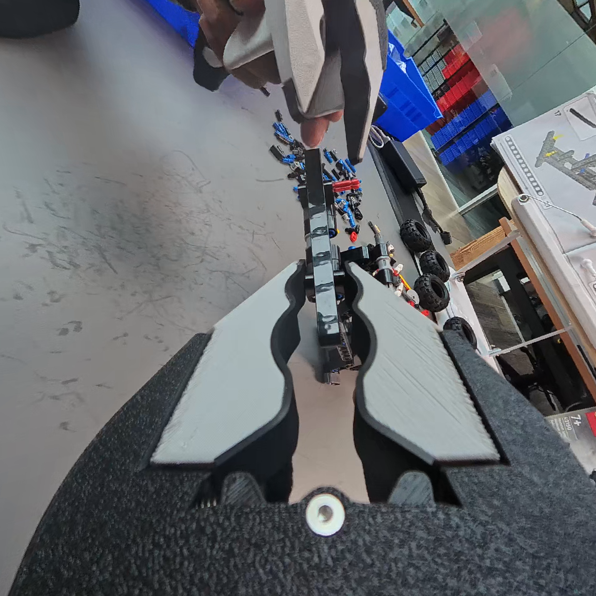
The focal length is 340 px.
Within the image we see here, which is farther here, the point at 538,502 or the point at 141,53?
the point at 141,53

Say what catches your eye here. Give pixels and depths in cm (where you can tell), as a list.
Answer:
- grey table [58, 202]: 20.3 cm
- glass partition [504, 11]

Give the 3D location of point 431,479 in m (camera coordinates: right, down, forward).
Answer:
(0.026, 0.034, 0.061)

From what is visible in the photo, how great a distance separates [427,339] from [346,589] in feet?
0.200

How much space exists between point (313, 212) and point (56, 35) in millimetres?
255

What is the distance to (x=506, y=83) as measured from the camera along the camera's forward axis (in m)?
3.829

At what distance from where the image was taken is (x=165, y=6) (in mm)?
337

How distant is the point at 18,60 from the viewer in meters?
0.229

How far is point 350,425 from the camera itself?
26.6 cm

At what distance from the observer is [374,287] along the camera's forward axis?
0.114 metres

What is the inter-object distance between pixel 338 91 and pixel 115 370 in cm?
19.2

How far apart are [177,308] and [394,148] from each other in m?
0.563

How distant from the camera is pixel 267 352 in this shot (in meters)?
0.089

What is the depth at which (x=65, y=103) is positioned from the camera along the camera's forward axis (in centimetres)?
23.6

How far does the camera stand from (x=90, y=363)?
0.578 feet

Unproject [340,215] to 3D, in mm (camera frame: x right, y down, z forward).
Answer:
(58, -103, 417)

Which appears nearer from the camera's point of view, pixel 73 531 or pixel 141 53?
pixel 73 531
